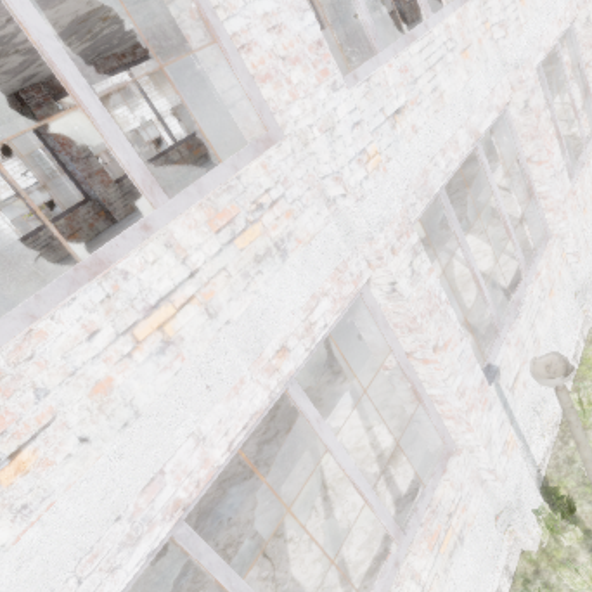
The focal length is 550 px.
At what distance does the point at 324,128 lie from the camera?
4.41 m

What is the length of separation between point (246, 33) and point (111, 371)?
2.56 metres

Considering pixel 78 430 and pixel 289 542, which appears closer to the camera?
pixel 78 430

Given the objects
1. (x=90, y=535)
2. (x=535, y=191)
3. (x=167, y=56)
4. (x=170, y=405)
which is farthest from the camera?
(x=167, y=56)

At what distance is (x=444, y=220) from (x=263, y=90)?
9918 millimetres

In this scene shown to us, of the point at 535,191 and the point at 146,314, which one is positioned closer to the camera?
the point at 146,314

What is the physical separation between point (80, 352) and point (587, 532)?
5.89 m

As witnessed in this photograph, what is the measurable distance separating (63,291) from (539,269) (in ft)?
21.8

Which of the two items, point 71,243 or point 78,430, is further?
point 71,243

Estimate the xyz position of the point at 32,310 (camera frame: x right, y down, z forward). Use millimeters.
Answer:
(-1299, 101, 3075)

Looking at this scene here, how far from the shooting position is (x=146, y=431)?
3223 millimetres

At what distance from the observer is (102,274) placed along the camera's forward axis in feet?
10.7

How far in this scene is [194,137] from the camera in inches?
670

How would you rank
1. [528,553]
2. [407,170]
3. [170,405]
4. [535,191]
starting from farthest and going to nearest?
[535,191], [528,553], [407,170], [170,405]

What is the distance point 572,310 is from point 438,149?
419 centimetres

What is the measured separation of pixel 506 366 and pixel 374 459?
2.21 m

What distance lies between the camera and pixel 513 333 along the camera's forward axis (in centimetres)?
680

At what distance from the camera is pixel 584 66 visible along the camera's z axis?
1086cm

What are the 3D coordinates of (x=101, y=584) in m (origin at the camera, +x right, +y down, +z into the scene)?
(-0.99, 1.50, 2.90)

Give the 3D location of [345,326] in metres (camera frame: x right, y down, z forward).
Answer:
(1.08, 0.66, 11.43)

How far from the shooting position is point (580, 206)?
30.7 ft

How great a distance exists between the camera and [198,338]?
3564mm

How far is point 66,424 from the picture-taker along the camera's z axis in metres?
2.95
